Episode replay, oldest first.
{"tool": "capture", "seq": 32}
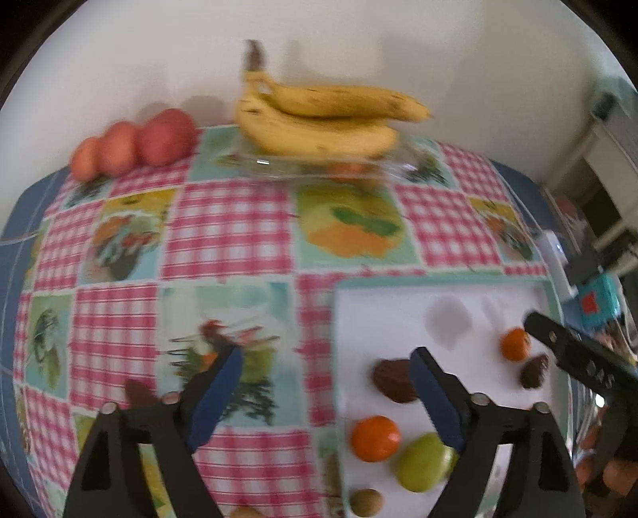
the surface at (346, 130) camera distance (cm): 20
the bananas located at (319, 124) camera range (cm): 21
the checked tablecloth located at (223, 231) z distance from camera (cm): 21
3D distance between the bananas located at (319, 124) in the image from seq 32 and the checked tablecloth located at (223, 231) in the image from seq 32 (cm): 14
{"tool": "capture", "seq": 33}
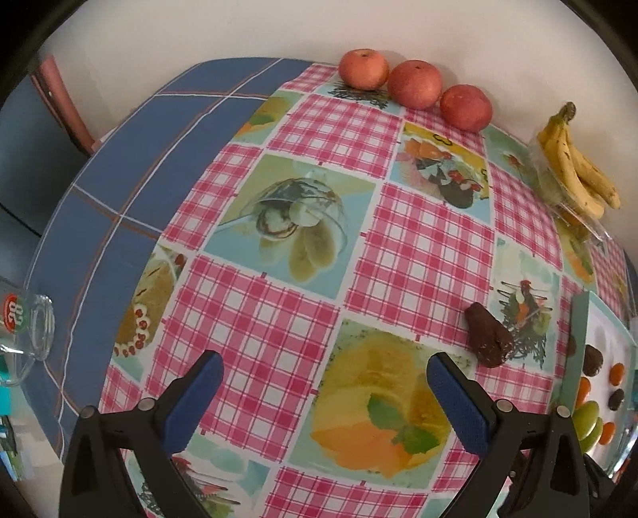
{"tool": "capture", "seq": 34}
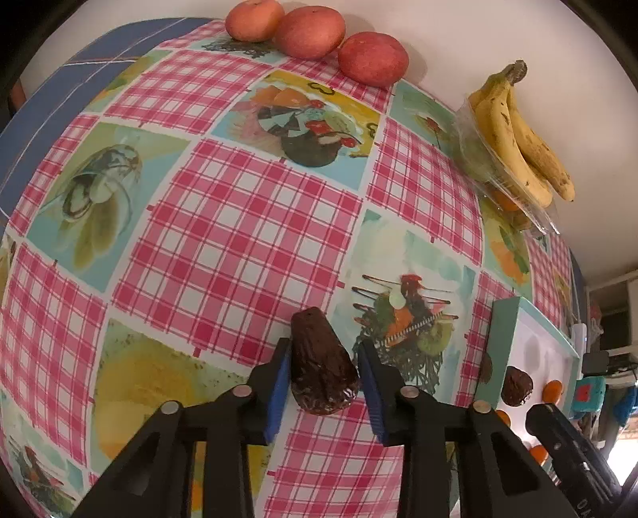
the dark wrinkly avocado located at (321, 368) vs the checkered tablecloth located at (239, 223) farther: checkered tablecloth
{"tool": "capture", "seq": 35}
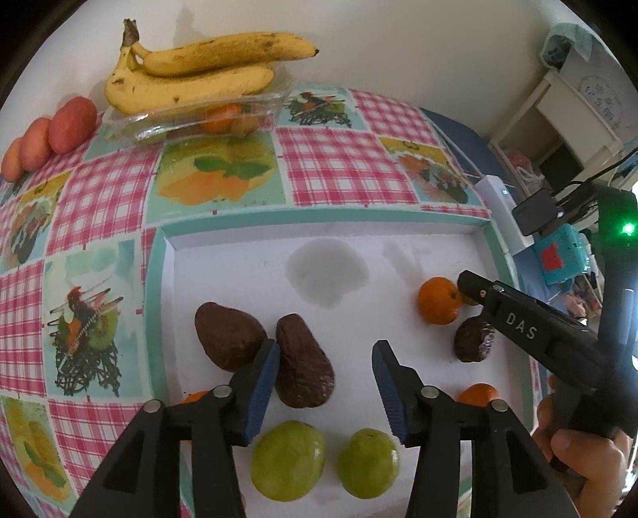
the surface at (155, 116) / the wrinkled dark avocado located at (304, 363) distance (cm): 22
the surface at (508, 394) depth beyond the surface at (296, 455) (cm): 8
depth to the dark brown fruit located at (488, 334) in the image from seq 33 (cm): 15
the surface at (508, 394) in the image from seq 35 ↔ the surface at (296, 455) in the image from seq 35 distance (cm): 22
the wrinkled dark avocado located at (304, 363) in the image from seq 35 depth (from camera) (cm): 12
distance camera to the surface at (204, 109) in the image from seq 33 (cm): 25
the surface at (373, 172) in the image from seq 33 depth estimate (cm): 21
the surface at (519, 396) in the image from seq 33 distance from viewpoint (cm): 15
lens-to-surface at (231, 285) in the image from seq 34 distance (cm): 13
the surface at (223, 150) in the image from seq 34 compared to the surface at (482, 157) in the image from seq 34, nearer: surface at (223, 150) in the image from seq 34
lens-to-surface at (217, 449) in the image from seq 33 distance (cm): 14
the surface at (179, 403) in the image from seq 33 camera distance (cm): 6
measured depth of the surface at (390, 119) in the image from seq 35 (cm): 29
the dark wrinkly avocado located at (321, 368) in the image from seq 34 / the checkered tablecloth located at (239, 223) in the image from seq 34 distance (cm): 9
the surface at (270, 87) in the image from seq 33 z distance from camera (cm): 26
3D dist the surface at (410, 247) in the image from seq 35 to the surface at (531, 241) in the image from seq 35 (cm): 23
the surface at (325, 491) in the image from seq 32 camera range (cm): 14
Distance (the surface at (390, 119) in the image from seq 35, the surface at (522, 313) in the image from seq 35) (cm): 32
